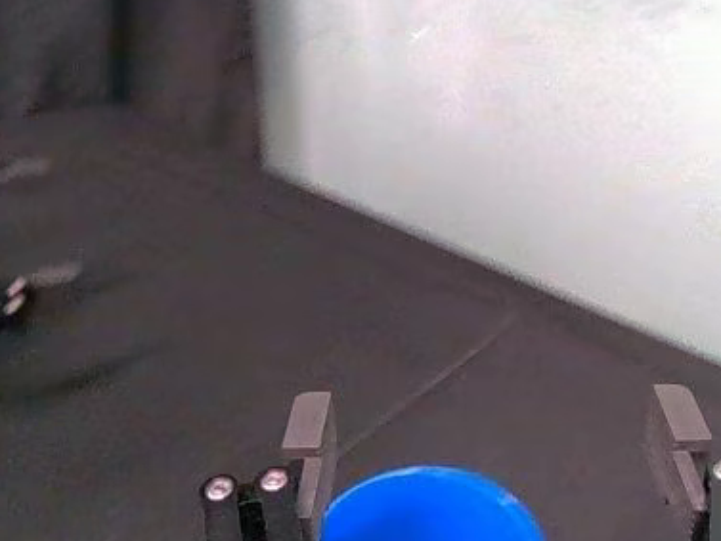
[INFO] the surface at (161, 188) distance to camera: 66.0 centimetres
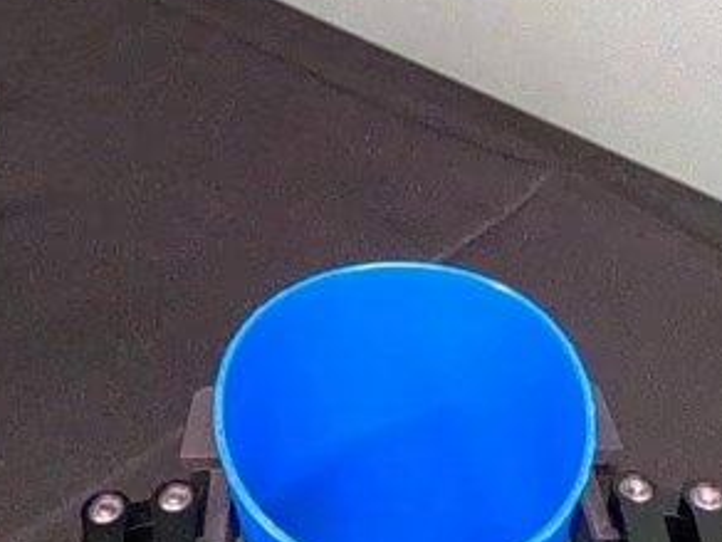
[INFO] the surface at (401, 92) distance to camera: 49.7 centimetres
